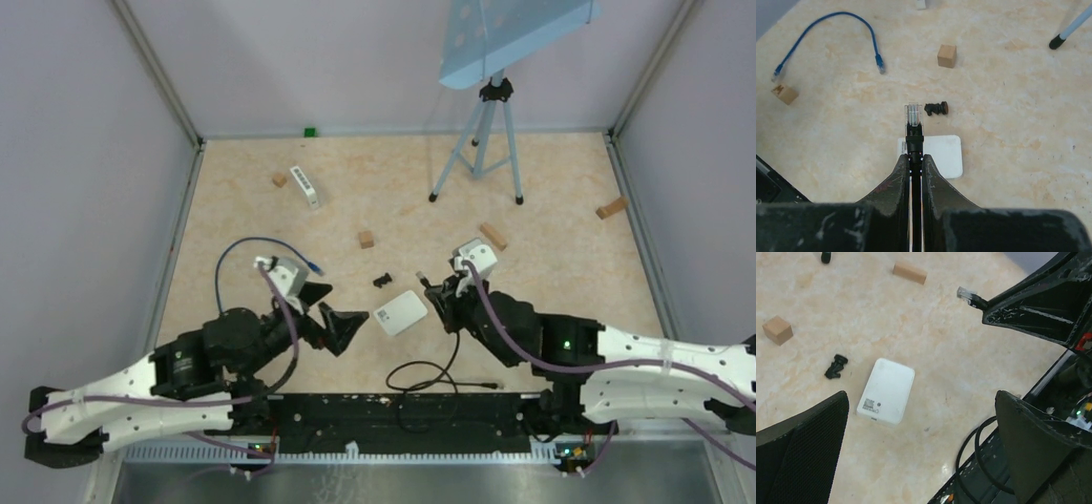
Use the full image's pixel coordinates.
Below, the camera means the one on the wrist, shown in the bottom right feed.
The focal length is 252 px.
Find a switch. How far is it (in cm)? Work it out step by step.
Pixel: (886, 390)
Edge pixels: (866, 383), (907, 399)
Span in the image = √((907 − 866)² + (399 − 383)²) = 44 px
True span ≈ 7.0 cm
Depth = focal length × true span / span in the image = 252 × 7.0 / 44 = 40.1 cm
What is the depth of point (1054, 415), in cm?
47.9
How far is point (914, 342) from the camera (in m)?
0.491
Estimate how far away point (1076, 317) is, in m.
0.210
